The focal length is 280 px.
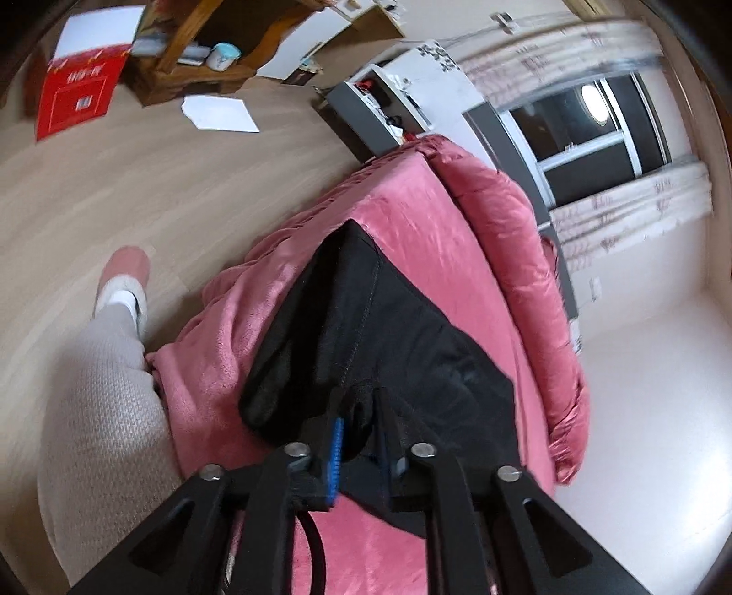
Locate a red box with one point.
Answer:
[78,101]

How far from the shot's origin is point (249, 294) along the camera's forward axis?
19.1 cm

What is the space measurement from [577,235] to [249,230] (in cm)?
215.7

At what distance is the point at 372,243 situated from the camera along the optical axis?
23.6 centimetres

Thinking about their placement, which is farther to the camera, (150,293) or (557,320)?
(557,320)

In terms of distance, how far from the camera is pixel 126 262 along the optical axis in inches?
15.14

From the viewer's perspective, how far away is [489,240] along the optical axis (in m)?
0.711

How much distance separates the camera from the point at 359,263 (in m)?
0.212

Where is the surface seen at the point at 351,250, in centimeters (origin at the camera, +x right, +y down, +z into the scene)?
(-0.7, -5.3, 21.3)

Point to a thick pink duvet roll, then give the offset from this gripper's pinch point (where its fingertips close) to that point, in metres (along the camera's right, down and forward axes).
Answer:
(513, 238), offset (0.423, -0.256, 0.546)

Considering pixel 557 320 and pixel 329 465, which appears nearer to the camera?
pixel 329 465

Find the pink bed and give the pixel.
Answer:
(426,238)

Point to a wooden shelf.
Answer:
(185,36)

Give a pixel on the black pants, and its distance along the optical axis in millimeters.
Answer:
[389, 330], 208 millimeters

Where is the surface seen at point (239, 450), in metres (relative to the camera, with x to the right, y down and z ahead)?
(-0.059, 0.064, 0.116)

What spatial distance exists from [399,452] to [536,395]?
1.046 metres

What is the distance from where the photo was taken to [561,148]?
1397 millimetres

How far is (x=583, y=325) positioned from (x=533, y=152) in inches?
65.89

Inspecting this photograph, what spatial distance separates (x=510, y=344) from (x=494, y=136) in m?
1.497

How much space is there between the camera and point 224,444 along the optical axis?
0.116 meters

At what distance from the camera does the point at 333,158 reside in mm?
1250
